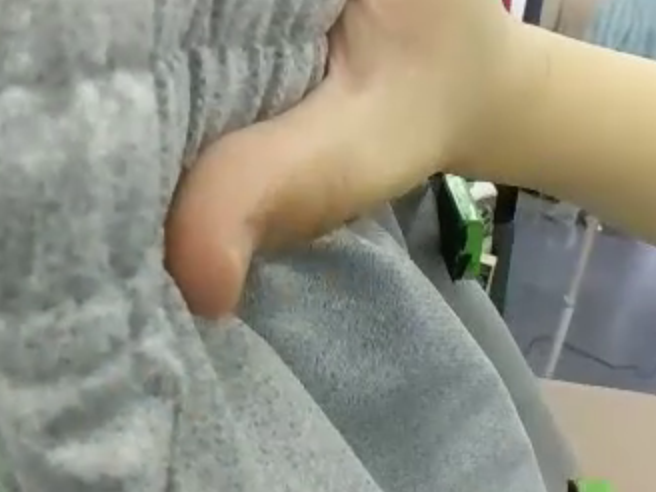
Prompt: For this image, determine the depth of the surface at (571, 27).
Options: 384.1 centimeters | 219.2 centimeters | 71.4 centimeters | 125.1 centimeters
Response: 384.1 centimeters

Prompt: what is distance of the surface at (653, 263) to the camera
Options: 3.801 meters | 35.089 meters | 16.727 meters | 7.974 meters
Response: 3.801 meters

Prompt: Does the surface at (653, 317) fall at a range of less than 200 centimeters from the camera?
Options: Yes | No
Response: No

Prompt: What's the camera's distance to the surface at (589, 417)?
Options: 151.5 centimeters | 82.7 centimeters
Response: 82.7 centimeters

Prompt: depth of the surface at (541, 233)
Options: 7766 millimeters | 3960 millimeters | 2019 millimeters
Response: 3960 millimeters

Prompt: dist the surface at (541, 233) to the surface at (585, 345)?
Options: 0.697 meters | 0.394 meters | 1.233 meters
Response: 1.233 meters

